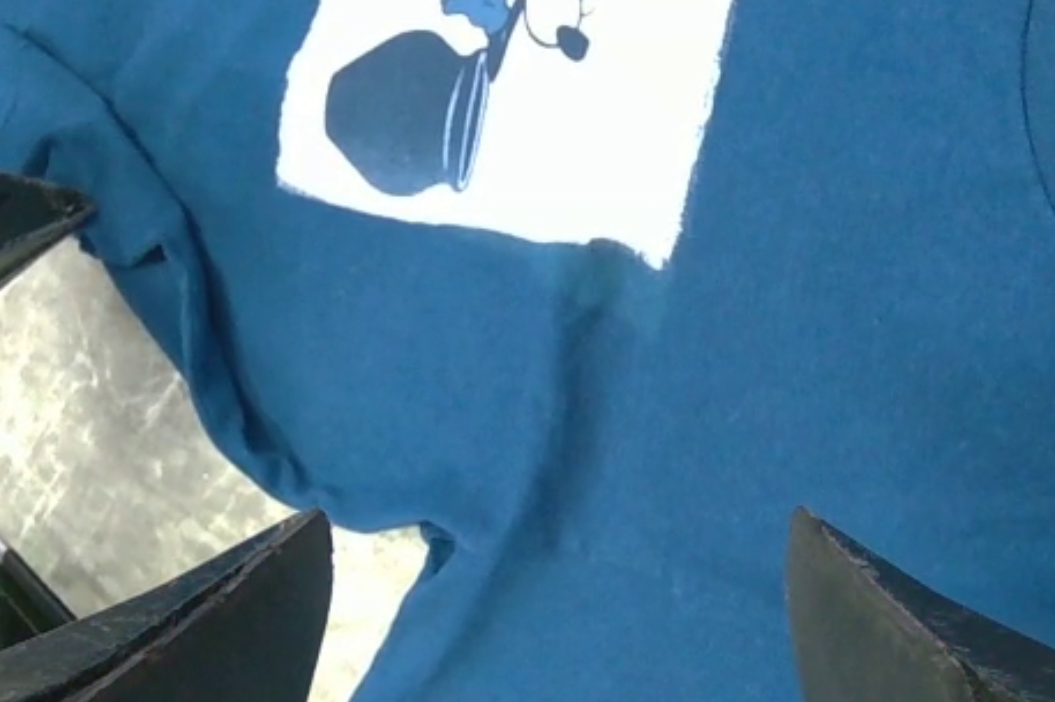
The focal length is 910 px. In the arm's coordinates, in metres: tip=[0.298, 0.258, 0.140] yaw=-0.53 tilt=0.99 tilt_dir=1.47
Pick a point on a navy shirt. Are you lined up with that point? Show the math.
Navy shirt: pixel (580, 225)
Spot straight below the gripper: (808, 484)
Gap right in the picture ≈ -0.074 m
Gap up in the picture ≈ 0.079 m
Picture right, in the arm's axes = (cos(yaw), sin(yaw)) = (cos(-0.53), sin(-0.53)) = (0.863, -0.506)
Picture up, in the arm's axes = (-sin(yaw), cos(yaw)) = (0.506, 0.863)
Move = gap right × picture right + gap up × picture up = -0.074 × (0.863, -0.506) + 0.079 × (0.506, 0.863) = (-0.024, 0.106) m
New position = tip + move = (0.298, 0.258) + (-0.024, 0.106) = (0.274, 0.364) m
Length of the move = √((-0.024)² + 0.106²) = 0.109 m
Lined up (within 0.02 m)? 0.109 ≥ 0.02, so no
